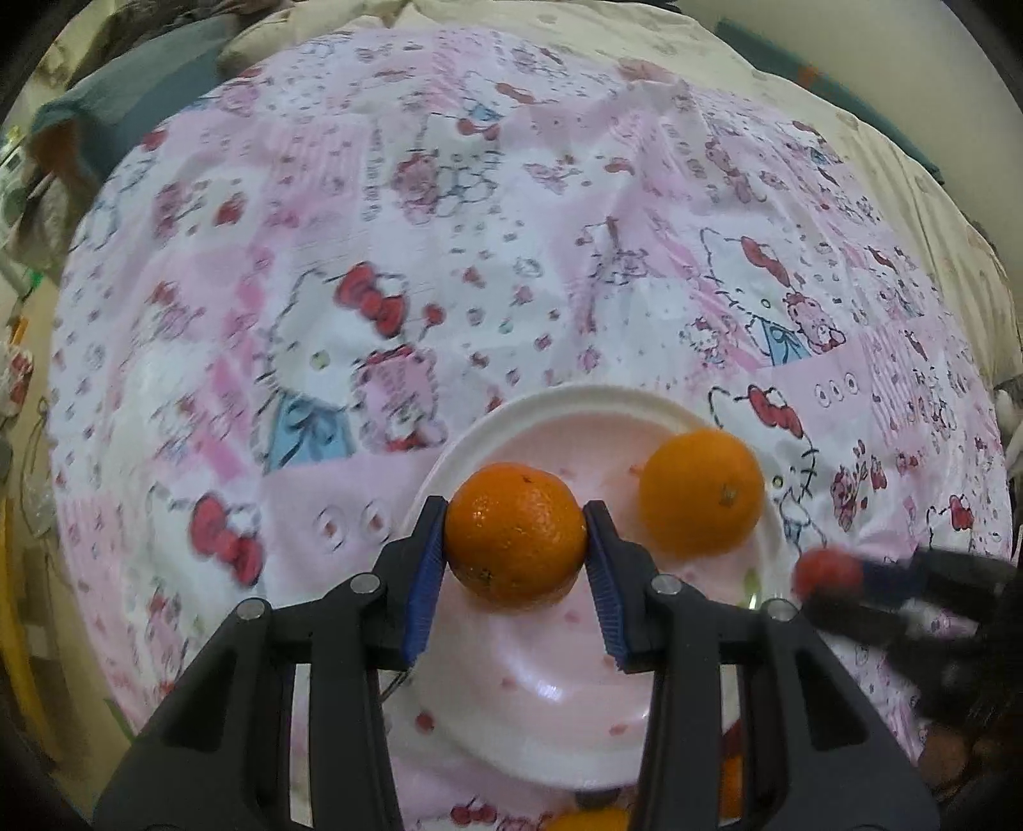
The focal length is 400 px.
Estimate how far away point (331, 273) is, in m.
0.223
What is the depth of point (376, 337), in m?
0.205
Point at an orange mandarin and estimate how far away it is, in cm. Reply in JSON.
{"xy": [511, 511], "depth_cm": 9.9}
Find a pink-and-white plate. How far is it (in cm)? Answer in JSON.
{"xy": [544, 690], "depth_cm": 14.9}
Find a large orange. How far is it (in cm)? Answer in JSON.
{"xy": [701, 492], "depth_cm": 15.4}
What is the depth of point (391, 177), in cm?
28.0
